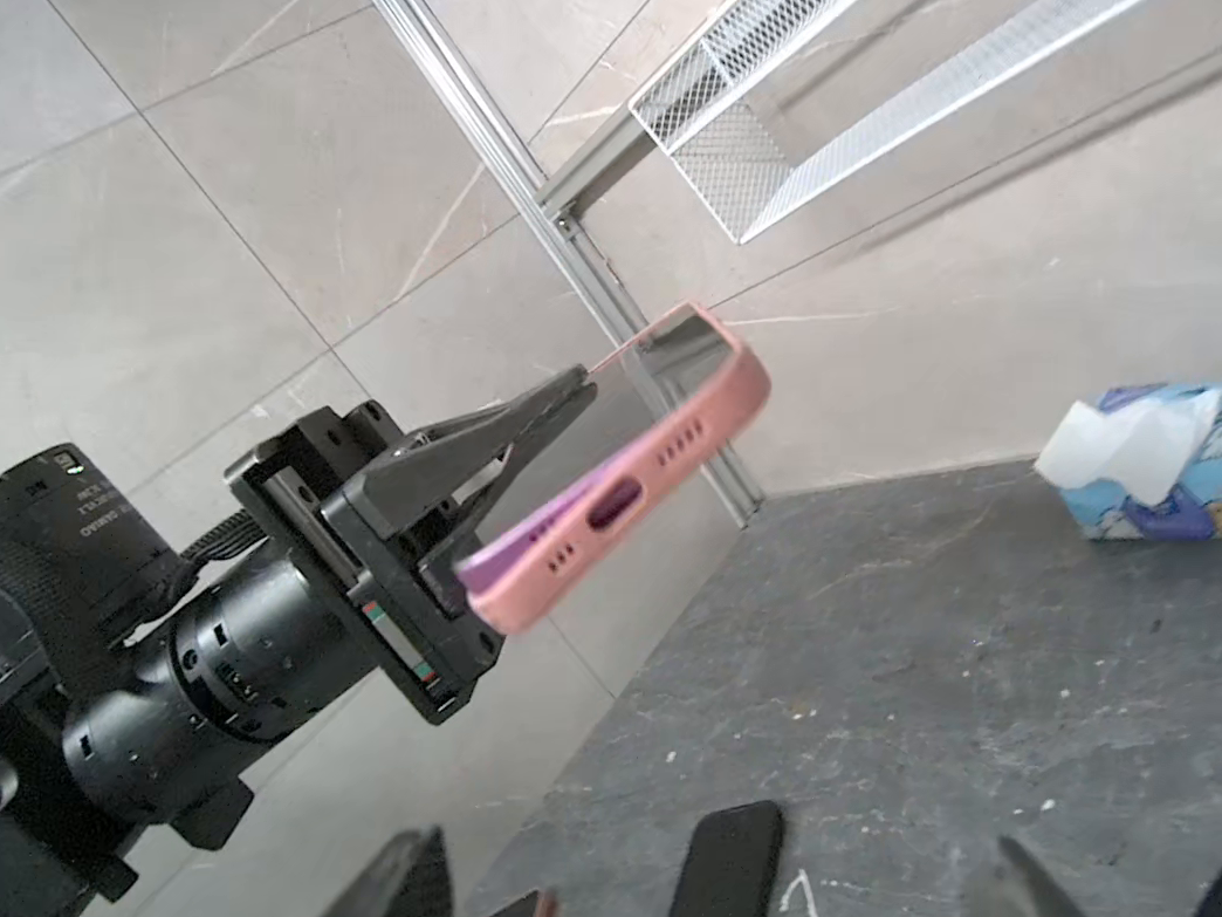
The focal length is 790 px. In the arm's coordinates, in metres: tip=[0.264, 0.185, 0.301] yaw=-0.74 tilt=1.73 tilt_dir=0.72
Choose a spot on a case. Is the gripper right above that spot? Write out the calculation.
Case: at (640, 458)
Going straight down, the gripper lands: below the picture
Gap right in the picture ≈ 0.008 m
Gap up in the picture ≈ 0.058 m
Picture right, in the arm's axes = (cos(yaw), sin(yaw)) = (cos(-0.74), sin(-0.74)) = (0.738, -0.674)
Picture up, in the arm's axes = (-sin(yaw), cos(yaw)) = (0.674, 0.738)
Move = gap right × picture right + gap up × picture up = 0.008 × (0.738, -0.674) + 0.058 × (0.674, 0.738) = (0.045, 0.037) m
Target = tip + move = (0.264, 0.185) + (0.045, 0.037) = (0.309, 0.222) m
Distance to move = √(0.045² + 0.037²) = 0.058 m
Lined up (within 0.02 m)? 0.058 ≥ 0.02, so no
